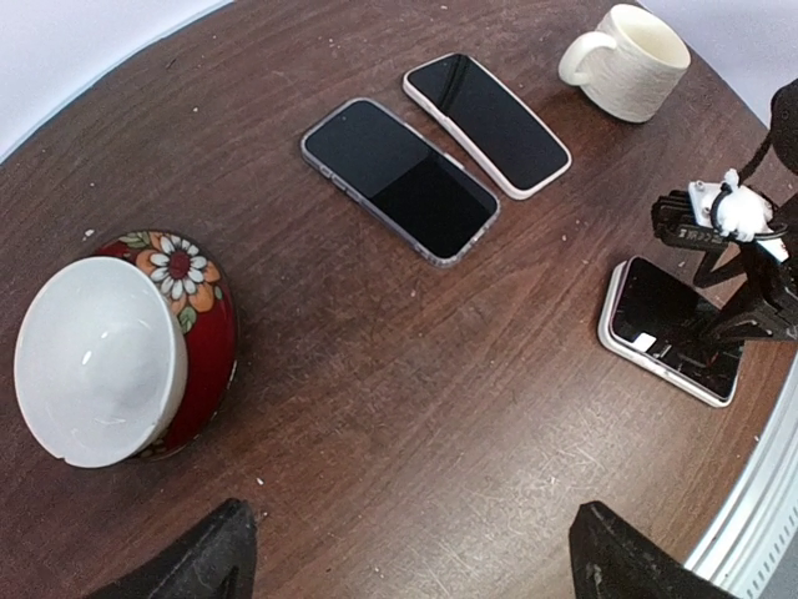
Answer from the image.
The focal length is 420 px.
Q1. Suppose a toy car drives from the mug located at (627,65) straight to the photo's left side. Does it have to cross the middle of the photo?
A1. yes

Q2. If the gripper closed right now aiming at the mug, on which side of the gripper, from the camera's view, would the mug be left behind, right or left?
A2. right

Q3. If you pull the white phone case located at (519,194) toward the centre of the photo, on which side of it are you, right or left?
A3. left

